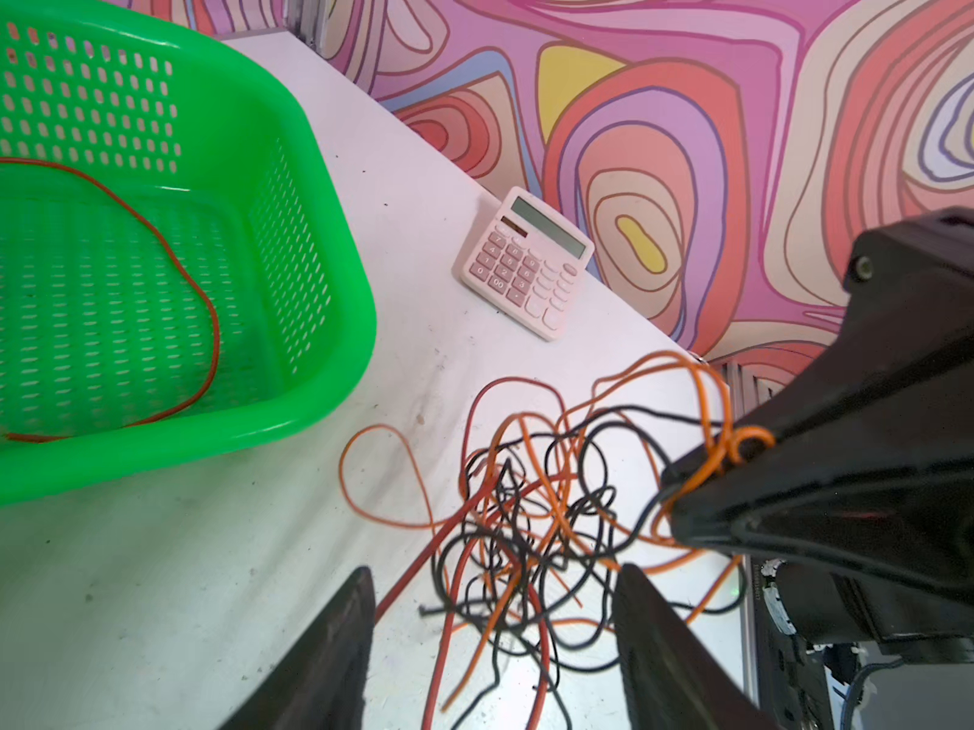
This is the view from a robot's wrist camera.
**Question:** If the robot picked up the green basket at (84,84), which horizontal direction would it need to carry it to reach the calculator at (522,267)?
**Answer:** right

**Question:** compared to the calculator at (522,267), is the green basket at (84,84) closer to or farther from the camera?
**Answer:** closer

**Question:** In the image, should the green basket at (84,84) move up or down to reach the calculator at (522,267)?
**Answer:** down

